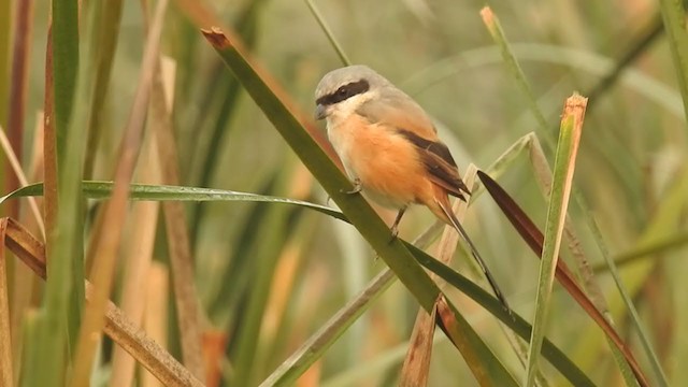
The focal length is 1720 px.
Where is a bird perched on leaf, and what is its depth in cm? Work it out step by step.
Pixel: (390, 148)
Opposite edges: (328, 73), (506, 307)
Apparent size = √((506 - 328)² + (307 - 73)²) = 294 px
Actual size ≈ 20.5 cm
Depth = focal length × actual size / apparent size = 1720 × 20.5 / 294 = 119.9 cm
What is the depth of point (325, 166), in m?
0.907
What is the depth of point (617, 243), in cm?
154.3
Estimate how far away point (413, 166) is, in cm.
117.0
